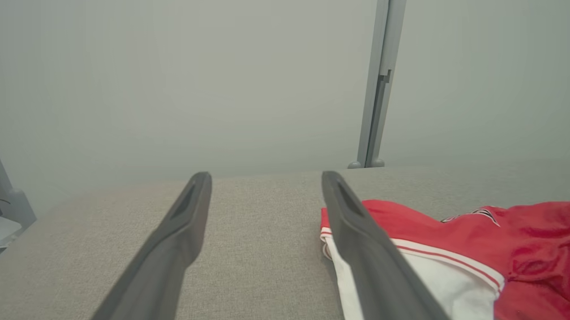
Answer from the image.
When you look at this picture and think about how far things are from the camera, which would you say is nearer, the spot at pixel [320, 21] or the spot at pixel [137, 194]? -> The spot at pixel [137, 194].
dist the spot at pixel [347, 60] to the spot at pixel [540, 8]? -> 53.4 cm.
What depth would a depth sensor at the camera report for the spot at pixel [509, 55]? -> 76.5 cm.
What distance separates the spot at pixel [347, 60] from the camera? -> 71.1 cm.
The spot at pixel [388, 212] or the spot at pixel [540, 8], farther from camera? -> The spot at pixel [540, 8].
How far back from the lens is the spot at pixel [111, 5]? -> 56.3 cm.
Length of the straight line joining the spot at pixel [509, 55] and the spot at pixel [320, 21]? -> 54.4 cm.
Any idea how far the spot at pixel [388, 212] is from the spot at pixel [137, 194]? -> 38.9 cm.
